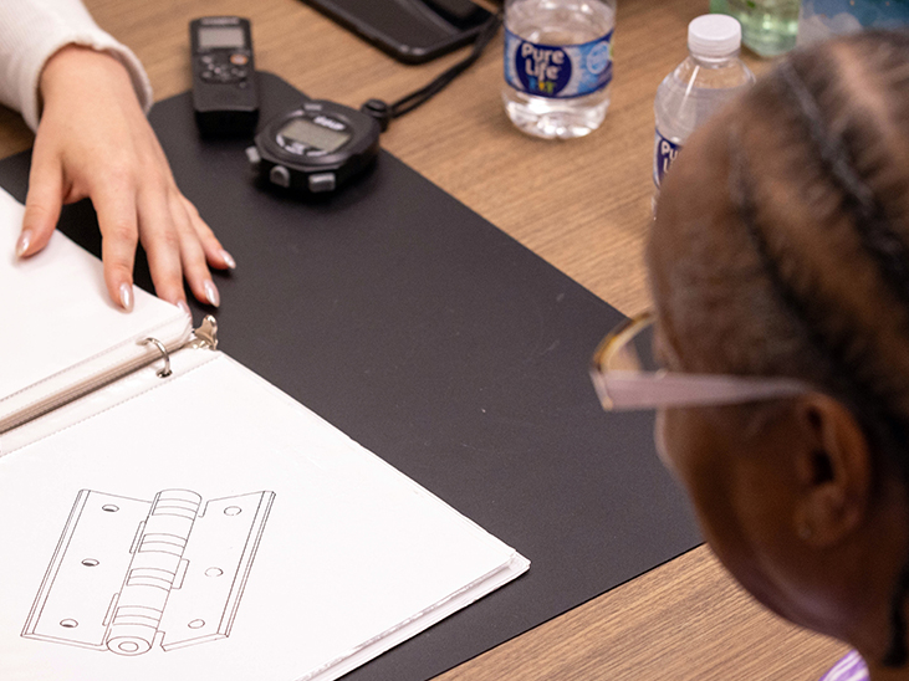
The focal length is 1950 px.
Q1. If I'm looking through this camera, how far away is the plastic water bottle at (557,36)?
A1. around 132 cm

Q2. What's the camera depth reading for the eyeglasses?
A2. around 77 cm

